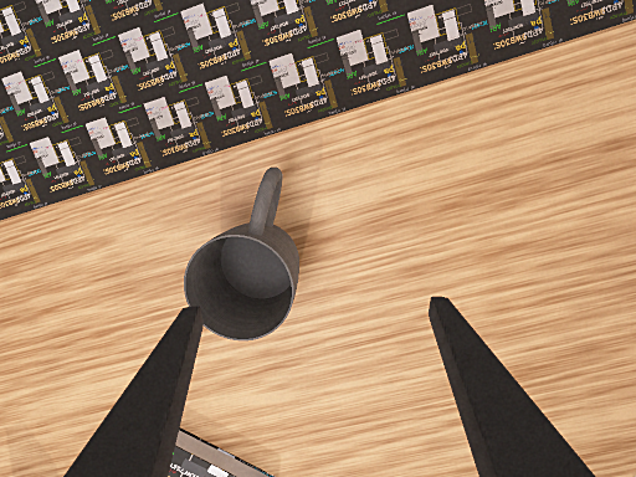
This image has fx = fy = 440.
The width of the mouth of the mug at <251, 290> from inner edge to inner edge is 6.9 cm.
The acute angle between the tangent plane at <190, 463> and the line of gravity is 89 deg.
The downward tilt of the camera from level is 75 deg.
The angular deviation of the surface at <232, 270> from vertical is 90 deg.
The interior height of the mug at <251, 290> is 6.0 cm.
